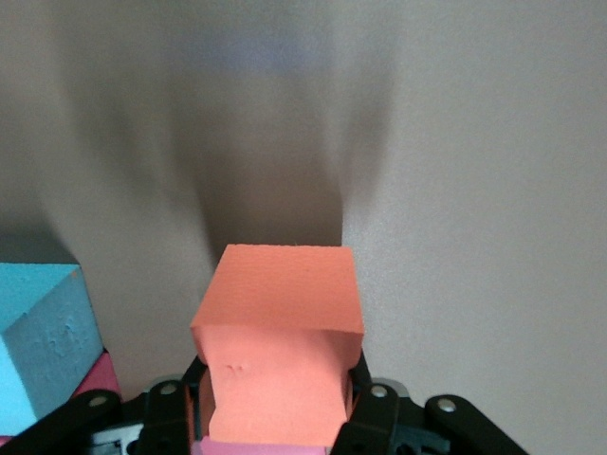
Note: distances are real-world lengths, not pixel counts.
A straight line from the spot at pixel x=466, y=58 to the spot at pixel x=262, y=206 would be 11.3 cm long.
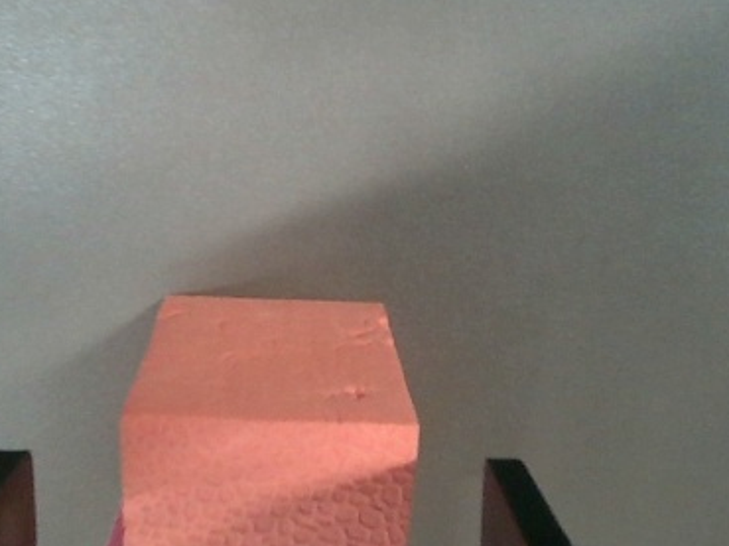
A straight line from the spot at pixel x=85, y=196 to the spot at pixel x=592, y=345 would be 14.5 cm long.
